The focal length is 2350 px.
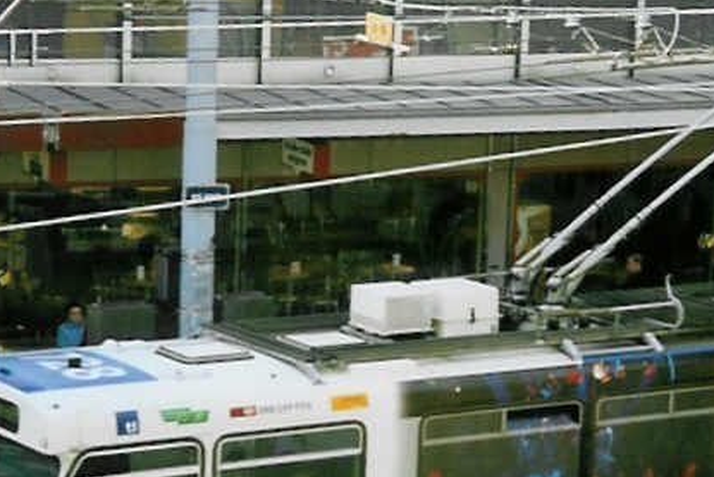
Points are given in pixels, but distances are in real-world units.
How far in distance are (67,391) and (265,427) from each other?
1.22m

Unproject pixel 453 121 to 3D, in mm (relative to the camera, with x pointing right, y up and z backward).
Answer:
(995, 1207, -24281)

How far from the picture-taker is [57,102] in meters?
22.0

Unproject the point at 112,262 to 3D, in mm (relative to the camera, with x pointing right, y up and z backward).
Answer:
(-2514, -251, -24344)

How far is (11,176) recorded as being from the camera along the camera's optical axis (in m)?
23.7

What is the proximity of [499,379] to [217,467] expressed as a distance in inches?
79.7

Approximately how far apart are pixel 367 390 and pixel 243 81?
986 cm

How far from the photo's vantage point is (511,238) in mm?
26998

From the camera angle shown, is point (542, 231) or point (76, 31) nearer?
point (76, 31)

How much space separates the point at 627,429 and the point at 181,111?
7.05m

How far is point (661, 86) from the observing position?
25519 millimetres

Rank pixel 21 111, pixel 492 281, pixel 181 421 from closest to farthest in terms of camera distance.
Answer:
pixel 181 421
pixel 21 111
pixel 492 281

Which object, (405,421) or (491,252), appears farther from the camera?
(491,252)

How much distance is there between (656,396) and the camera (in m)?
15.5

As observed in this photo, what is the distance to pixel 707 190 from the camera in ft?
93.5

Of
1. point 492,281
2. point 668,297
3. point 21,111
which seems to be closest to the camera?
point 668,297

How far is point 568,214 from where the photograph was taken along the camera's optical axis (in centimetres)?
2735

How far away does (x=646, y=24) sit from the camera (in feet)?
85.9

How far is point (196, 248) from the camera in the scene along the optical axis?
18404 mm

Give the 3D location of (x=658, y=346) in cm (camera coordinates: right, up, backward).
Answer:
(201, -72, -1558)

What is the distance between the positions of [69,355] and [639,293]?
4.41 m

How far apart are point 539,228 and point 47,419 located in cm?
1422

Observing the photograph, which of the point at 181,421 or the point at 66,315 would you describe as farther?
the point at 66,315
